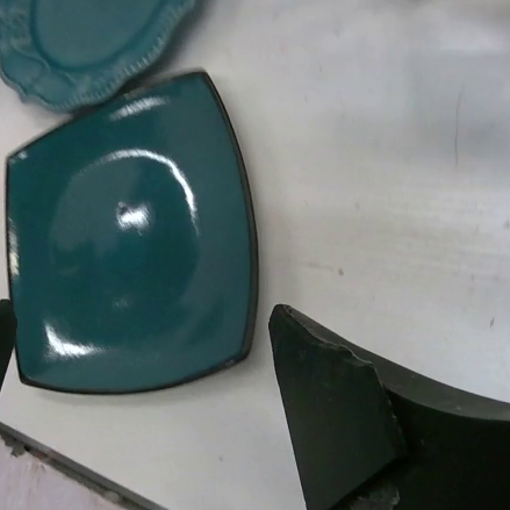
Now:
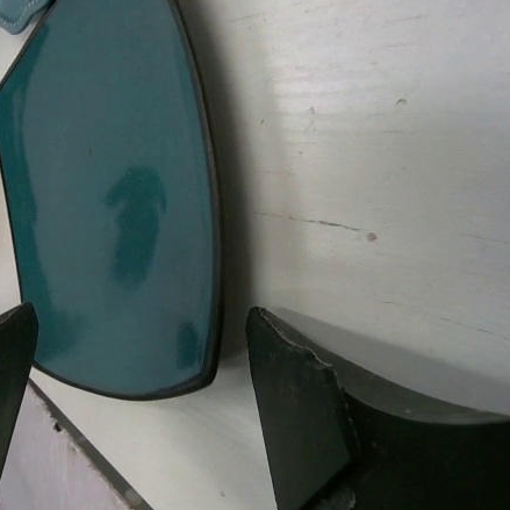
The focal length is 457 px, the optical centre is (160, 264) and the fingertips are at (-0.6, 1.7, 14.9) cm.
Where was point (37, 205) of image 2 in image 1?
[52, 245]
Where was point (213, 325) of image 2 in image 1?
[250, 316]
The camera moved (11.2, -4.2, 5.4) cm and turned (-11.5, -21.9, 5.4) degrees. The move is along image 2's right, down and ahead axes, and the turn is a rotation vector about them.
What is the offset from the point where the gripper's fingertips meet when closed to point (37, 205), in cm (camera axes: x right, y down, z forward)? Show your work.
In image 1: (52, 245)
Lens distortion: small
Corrected for the turn = (52, 245) rotated by (11.5, 21.9, -5.4) degrees = (223, 153)
Parallax in x = 223 - 37 = 186 px
Pixels from centre = 223 - 160 = 63 px
Depth = (focal length * move right - pixels from centre * move ahead) / parallax = (457 * 11.2 - 63 * 5.4) / 186 = (5118.4 - 340.2) / 186 = 4778.2 / 186 = 25.7 cm
Right of the camera = (x - centre x) * depth / focal length = (37 - 160) * 25.7 / 457 = -6.9 cm
Down from the camera = (y - centre y) * depth / focal length = (205 - 264) * 25.7 / 457 = -3.3 cm
Offset = (right, down, depth) - fingertips = (-6.9, -3.3, 25.7) - (-0.6, 1.7, 14.9) = (-6.3, -5.0, 10.8) cm
Between the fingers? no
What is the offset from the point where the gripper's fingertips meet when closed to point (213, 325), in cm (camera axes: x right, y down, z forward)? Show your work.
In image 1: (250, 316)
Lens distortion: small
Corrected for the turn = (250, 316) rotated by (11.5, 21.9, -5.4) degrees = (458, 204)
Parallax in x = 458 - 213 = 245 px
Pixels from centre = 458 - 160 = 298 px
Depth = (focal length * move right - pixels from centre * move ahead) / parallax = (457 * 11.2 - 298 * 5.4) / 245 = (5118.4 - 1609.2) / 245 = 3509.2 / 245 = 14.3 cm
Right of the camera = (x - centre x) * depth / focal length = (213 - 160) * 14.3 / 457 = 1.7 cm
Down from the camera = (y - centre y) * depth / focal length = (325 - 264) * 14.3 / 457 = 1.9 cm
Offset = (right, down, depth) - fingertips = (1.7, 1.9, 14.3) - (-0.6, 1.7, 14.9) = (2.3, 0.2, -0.6) cm
Between the fingers? maybe
